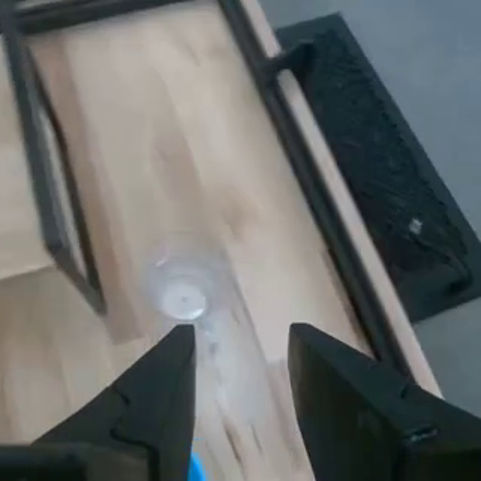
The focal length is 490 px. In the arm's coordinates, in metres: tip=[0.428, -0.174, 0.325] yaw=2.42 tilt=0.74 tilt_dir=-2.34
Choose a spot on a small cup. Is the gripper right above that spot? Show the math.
Small cup: pixel (185, 286)
Going straight down, the gripper lands at: (188, 419)
Error right in the image ≈ -0.004 m
Error up in the image ≈ 0.120 m
Image right, in the arm's axes = (cos(yaw), sin(yaw)) = (cos(2.42), sin(2.42)) = (-0.751, 0.661)
Image up, in the arm's axes = (-sin(yaw), cos(yaw)) = (-0.661, -0.751)
Move = error right × image right + error up × image up = -0.004 × (-0.751, 0.661) + 0.120 × (-0.661, -0.751) = (-0.076, -0.093) m
New position = tip + move = (0.428, -0.174) + (-0.076, -0.093) = (0.352, -0.267) m
Distance to move = √((-0.076)² + (-0.093)²) = 0.120 m
Lined up (within 0.02 m)? 0.120 ≥ 0.02, so no
